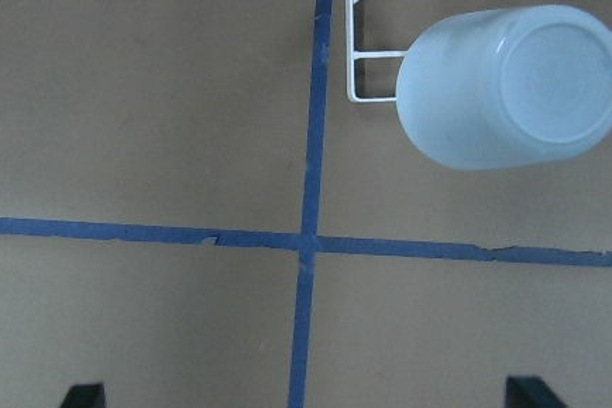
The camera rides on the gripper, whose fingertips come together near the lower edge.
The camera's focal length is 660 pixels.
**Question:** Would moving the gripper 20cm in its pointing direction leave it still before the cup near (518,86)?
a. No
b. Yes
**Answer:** a

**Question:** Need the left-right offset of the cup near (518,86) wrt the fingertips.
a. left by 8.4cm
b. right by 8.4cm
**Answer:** b

